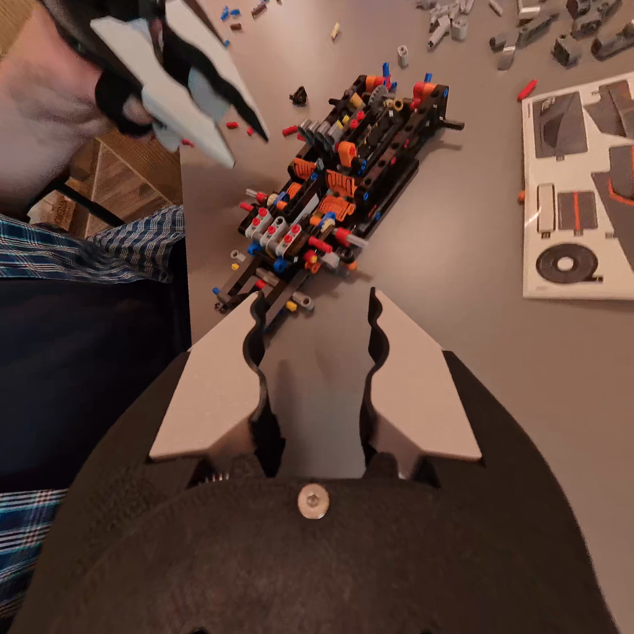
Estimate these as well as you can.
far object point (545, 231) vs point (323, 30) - Point (323, 30).
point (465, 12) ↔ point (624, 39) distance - 12.8 cm.
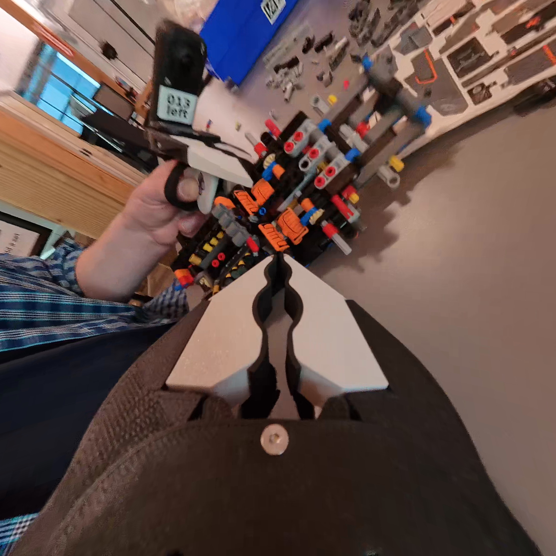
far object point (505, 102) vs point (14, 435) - Point (14, 435).
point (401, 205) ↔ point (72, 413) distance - 31.6 cm.
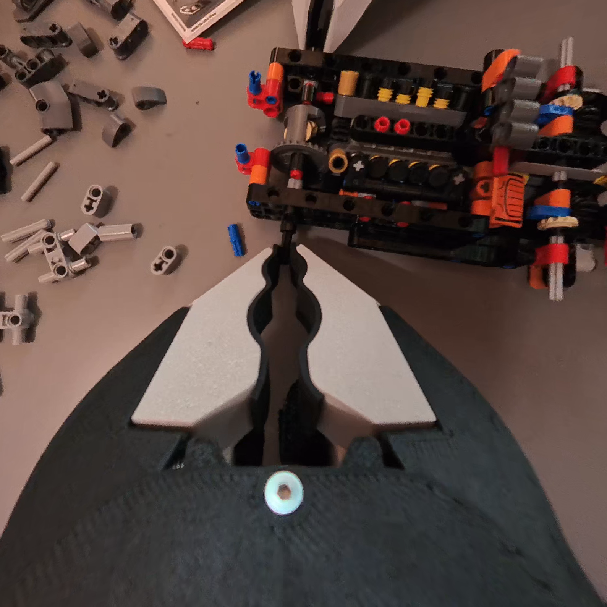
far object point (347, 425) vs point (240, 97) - Point (240, 97).
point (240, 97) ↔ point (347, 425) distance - 16.3 cm.
